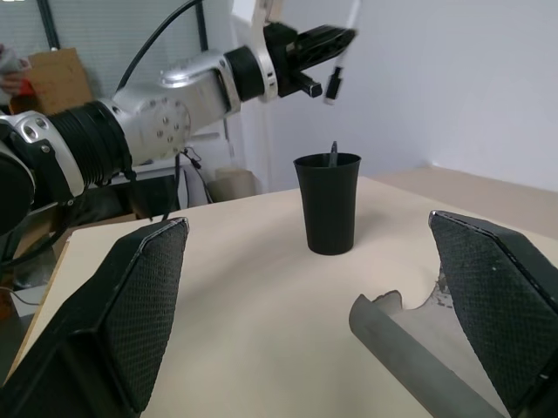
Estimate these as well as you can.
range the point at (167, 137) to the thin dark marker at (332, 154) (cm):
22.8
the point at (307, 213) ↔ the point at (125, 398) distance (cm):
36.4
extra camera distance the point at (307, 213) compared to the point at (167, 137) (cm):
13.2
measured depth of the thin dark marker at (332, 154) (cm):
44.7
